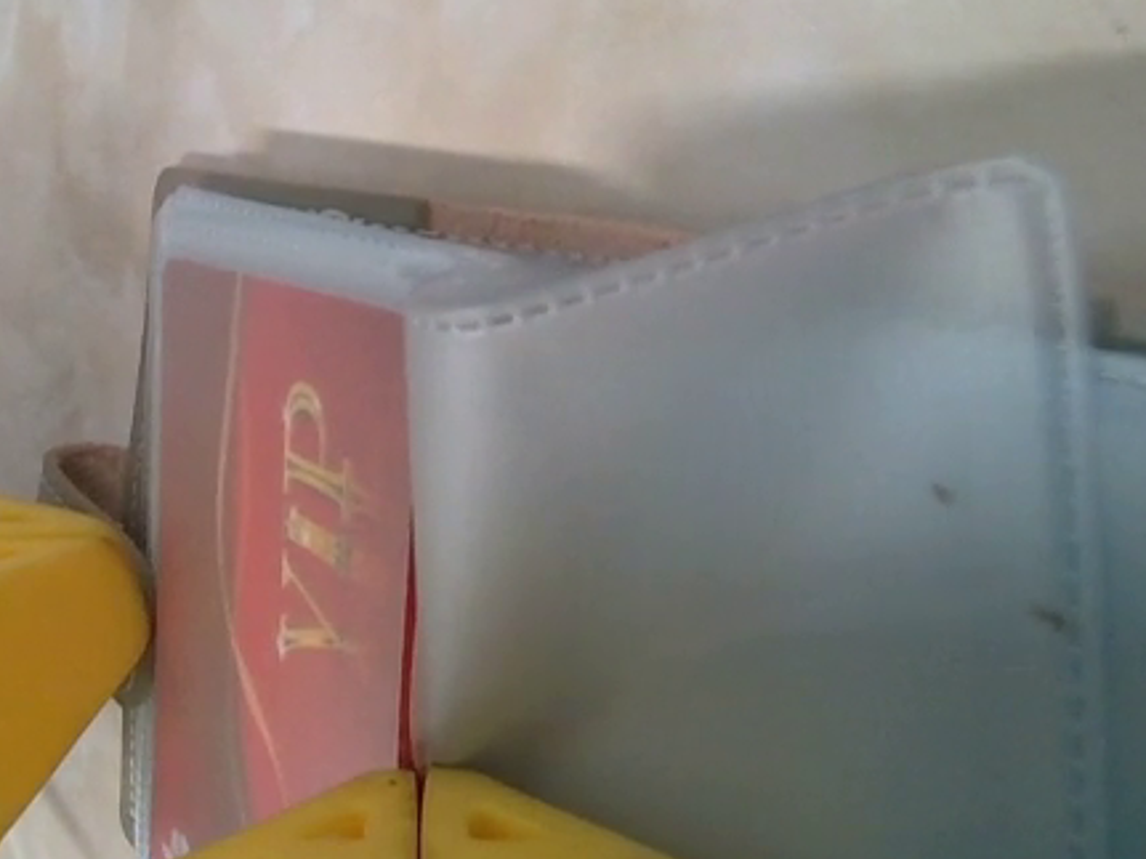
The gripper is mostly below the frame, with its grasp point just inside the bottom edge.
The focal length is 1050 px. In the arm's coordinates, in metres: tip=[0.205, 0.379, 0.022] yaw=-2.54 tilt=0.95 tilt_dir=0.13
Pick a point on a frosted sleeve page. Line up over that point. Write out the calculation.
Frosted sleeve page: at (737, 527)
Going straight down, the gripper lands at: (518, 792)
Offset right in the picture ≈ 0.027 m
Offset up in the picture ≈ 0.029 m
Picture right, in the arm's axes = (cos(yaw), sin(yaw)) = (cos(-2.54), sin(-2.54)) = (-0.824, -0.566)
Picture up, in the arm's axes = (-sin(yaw), cos(yaw)) = (0.566, -0.824)
Move = offset right * picture right + offset up * picture up = 0.027 * (-0.824, -0.566) + 0.029 * (0.566, -0.824) = (-0.006, -0.039) m
New position = tip + move = (0.205, 0.379) + (-0.006, -0.039) = (0.199, 0.340) m
Distance to move = sqrt((-0.006)^2 + (-0.039)^2) = 0.039 m
Lined up before moving (within 0.02 m)? 0.039 >= 0.02, so no
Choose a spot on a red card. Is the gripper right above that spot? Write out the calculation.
Red card: at (272, 554)
Going straight down, the gripper lands at: (518, 792)
Offset right in the picture ≈ -0.033 m
Offset up in the picture ≈ 0.019 m
Picture right, in the arm's axes = (cos(yaw), sin(yaw)) = (cos(-2.54), sin(-2.54)) = (-0.824, -0.566)
Picture up, in the arm's axes = (-sin(yaw), cos(yaw)) = (0.566, -0.824)
Move = offset right * picture right + offset up * picture up = -0.033 * (-0.824, -0.566) + 0.019 * (0.566, -0.824) = (0.038, 0.003) m
New position = tip + move = (0.205, 0.379) + (0.038, 0.003) = (0.243, 0.382) m
Distance to move = sqrt(0.038^2 + 0.003^2) = 0.038 m
Lined up (within 0.02 m)? 0.038 >= 0.02, so no
